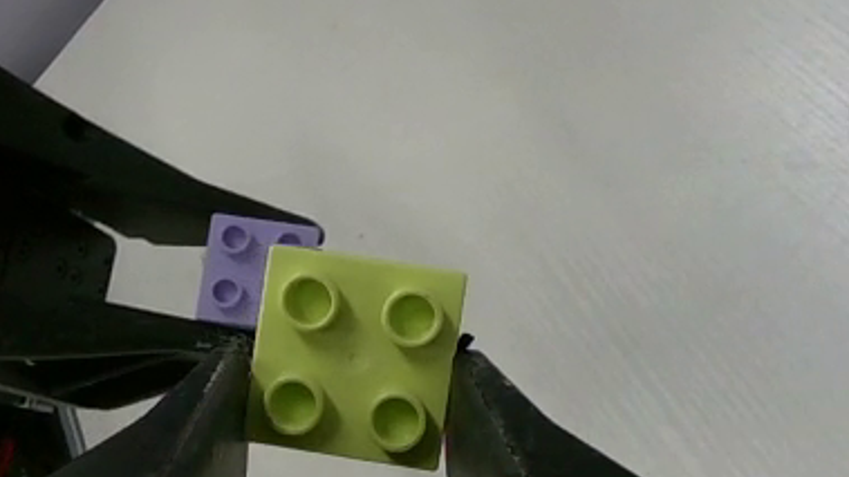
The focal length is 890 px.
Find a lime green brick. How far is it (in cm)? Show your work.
Location: (357, 337)
Endpoints: (339, 453), (368, 261)
Span in the image = sqrt((368 - 339)**2 + (453 - 261)**2) = 194 px
Real span ~ 3.0 cm
Depth = focal length * real span / span in the image = 890 * 3.0 / 194 = 13.8 cm
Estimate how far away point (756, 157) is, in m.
0.361
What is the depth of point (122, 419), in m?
0.542
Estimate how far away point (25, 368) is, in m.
0.251
